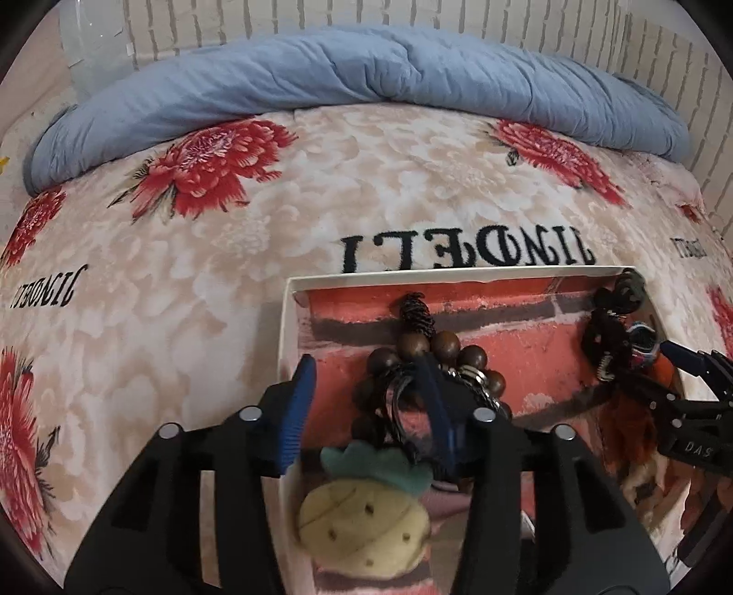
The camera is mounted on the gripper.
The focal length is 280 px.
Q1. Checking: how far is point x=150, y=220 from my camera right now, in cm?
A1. 24.7 cm.

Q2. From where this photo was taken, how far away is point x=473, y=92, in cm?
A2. 39.5 cm.

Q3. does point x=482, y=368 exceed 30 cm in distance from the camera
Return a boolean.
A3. False

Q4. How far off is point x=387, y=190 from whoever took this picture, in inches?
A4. 10.7 in.

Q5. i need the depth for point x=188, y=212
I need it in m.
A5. 0.253 m.

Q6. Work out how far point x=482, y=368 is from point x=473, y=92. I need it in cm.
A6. 49.1 cm.

